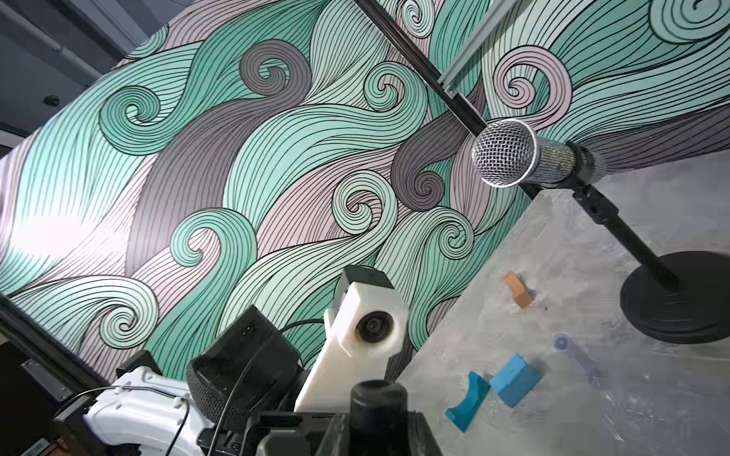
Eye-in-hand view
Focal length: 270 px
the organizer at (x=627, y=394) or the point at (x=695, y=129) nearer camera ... The organizer at (x=627, y=394)
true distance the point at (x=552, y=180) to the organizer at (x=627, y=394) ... 21cm
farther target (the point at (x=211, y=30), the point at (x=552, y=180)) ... The point at (x=211, y=30)
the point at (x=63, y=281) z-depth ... 57cm
